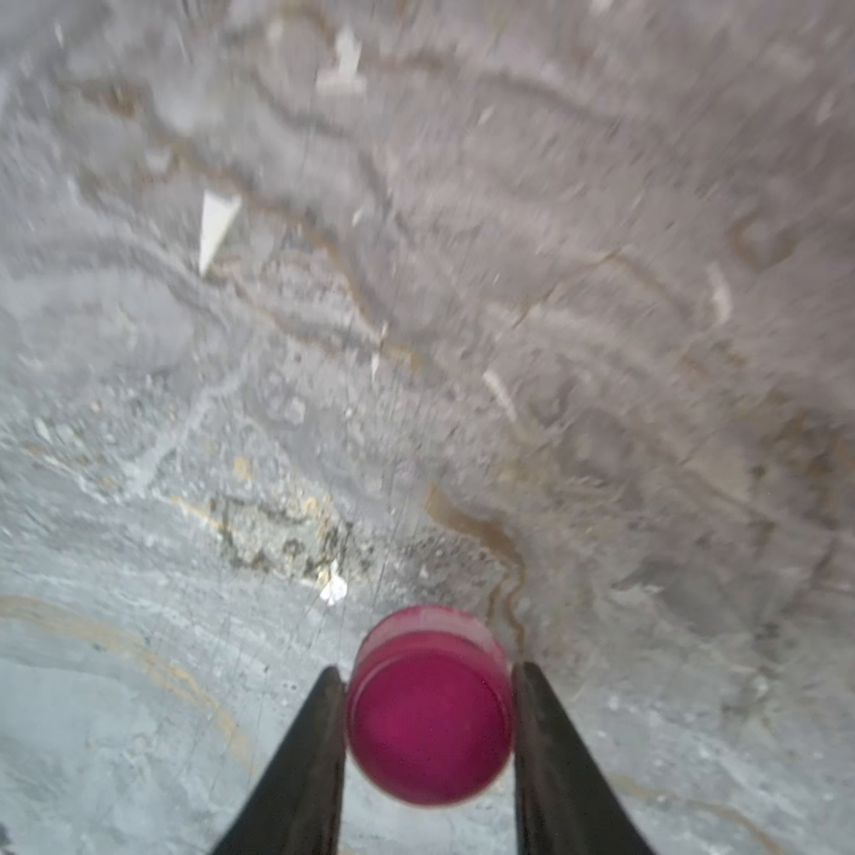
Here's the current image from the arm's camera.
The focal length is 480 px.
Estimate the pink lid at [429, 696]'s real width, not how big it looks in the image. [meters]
about 0.029 meters
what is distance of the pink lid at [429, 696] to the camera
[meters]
about 0.083 meters
